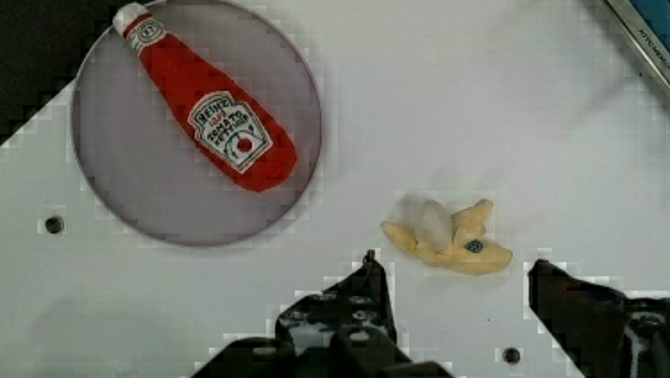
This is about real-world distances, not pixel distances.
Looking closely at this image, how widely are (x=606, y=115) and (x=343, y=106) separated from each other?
275 millimetres

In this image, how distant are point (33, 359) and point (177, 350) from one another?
0.151m

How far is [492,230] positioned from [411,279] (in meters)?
0.098

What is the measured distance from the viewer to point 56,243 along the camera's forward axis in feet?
1.923

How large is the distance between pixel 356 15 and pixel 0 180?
0.410 meters

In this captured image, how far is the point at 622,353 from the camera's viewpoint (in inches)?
4.85

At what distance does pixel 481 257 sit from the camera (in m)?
0.557

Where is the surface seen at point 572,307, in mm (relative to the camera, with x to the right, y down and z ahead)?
(66, 33, 152)

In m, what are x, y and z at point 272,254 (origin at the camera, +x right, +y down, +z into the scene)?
(-0.066, 0.068, 0.580)

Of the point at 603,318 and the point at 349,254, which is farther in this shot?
the point at 349,254

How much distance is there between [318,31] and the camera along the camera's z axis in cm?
58.0

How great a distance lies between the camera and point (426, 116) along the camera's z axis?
579 mm

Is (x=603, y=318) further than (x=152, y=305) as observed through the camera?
No

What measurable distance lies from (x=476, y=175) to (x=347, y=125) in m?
0.145

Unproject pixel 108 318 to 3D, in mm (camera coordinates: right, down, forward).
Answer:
(-236, 135, 584)

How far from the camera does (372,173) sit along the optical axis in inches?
22.83

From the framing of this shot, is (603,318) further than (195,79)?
No

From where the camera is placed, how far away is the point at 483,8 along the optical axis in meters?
0.578

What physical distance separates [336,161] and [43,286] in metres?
0.331

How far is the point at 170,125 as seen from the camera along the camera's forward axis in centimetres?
57.0

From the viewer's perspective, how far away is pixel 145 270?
58.4 cm
